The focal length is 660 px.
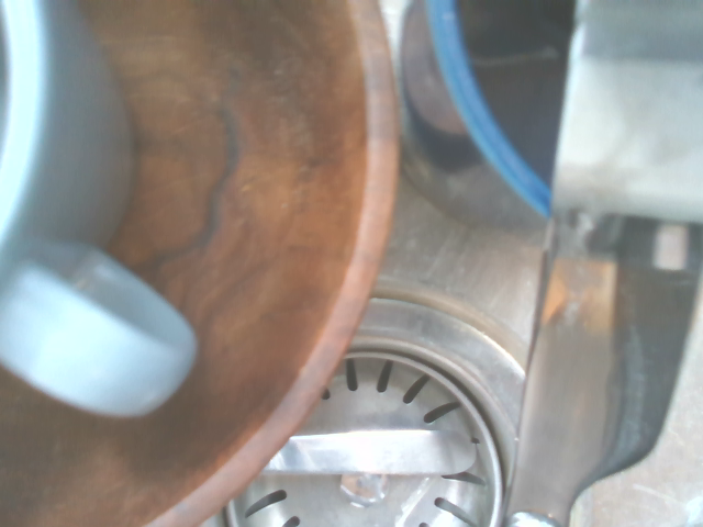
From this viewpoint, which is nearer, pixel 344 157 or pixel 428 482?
pixel 344 157

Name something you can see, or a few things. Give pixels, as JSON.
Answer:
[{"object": "slim metal knife", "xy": [571, 384]}]

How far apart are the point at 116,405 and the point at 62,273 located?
2.7 centimetres

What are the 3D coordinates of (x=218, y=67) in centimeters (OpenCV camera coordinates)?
(-3.5, -5.0, 17.5)

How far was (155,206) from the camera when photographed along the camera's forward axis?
182 mm

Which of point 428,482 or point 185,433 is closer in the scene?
point 185,433

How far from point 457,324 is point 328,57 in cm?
9.0

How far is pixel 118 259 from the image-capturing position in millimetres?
182

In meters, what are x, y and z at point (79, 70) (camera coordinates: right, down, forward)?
(-0.048, -0.033, 0.119)

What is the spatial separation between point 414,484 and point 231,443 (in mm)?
91

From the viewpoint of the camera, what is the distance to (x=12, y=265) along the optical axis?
9.9 centimetres

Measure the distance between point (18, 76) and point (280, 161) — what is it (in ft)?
0.267

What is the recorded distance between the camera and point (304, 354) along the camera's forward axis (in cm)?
14.1

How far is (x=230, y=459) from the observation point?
13.6cm

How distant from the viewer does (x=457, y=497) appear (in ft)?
0.706

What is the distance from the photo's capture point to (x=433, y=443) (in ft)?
0.695

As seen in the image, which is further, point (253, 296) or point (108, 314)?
point (253, 296)

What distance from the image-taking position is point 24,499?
159 mm
